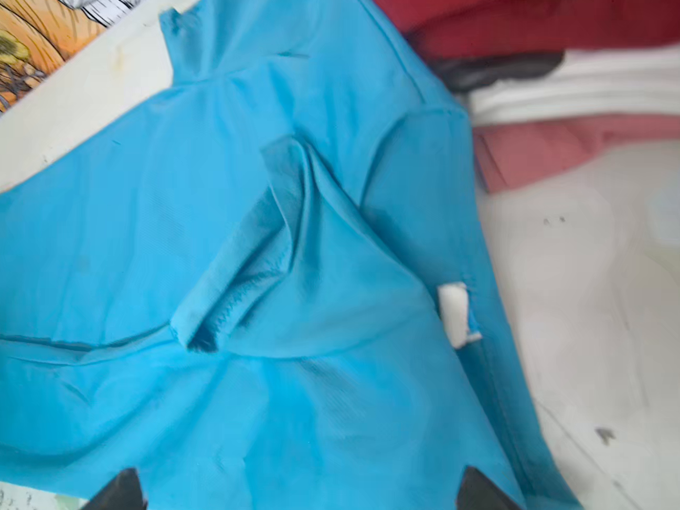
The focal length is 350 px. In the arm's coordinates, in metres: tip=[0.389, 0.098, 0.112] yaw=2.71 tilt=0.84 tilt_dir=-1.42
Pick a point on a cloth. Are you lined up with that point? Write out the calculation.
Cloth: at (219, 344)
Going straight down, the gripper lands at: (392, 431)
Gap right in the image ≈ -0.096 m
Gap up in the image ≈ 0.042 m
Image right, in the arm's axes = (cos(yaw), sin(yaw)) = (cos(2.71), sin(2.71)) = (-0.908, 0.418)
Image up, in the arm's axes = (-sin(yaw), cos(yaw)) = (-0.418, -0.908)
Move = gap right × image right + gap up × image up = -0.096 × (-0.908, 0.418) + 0.042 × (-0.418, -0.908) = (0.070, -0.078) m
Target = tip + move = (0.389, 0.098) + (0.070, -0.078) = (0.459, 0.020) m
Distance to move = √(0.070² + (-0.078)²) = 0.105 m
Lined up (within 0.02 m)? 0.105 ≥ 0.02, so no
